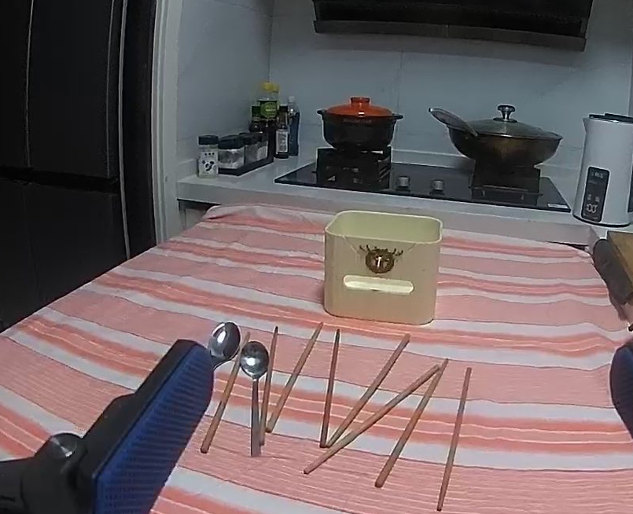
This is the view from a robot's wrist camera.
1. I want to know how far the surface at (482, 321) is from the kettle seen at (615, 171). (Unit: mm) Digits only.
521
2. I want to know how far the pink-striped tablecloth seen at (497, 513) is from the cream utensil box seen at (383, 267). (Unit: mm) Digits only.
379
3. I want to know how far the surface at (463, 21) is from the surface at (224, 381). (Unit: mm) Digits only.
1272
4. I want to know how far the surface at (29, 398) is from the surface at (123, 466). (Unit: mm) Digits only.
512
5. I want to know how far the surface at (251, 192) is from the surface at (23, 125). (Unit: mm) Digits only.
897
6. Please tell me the depth of the kettle seen at (615, 171) as seen from the camera. (Unit: mm) Digits only.
881
7. Tell me the distance from the camera to the pink-striped tablecloth seen at (497, 513). (Unit: mm) Digits only.
348
8. Which of the surface at (251, 192) and the surface at (482, 321) is the camera farther from?
surface at (251, 192)
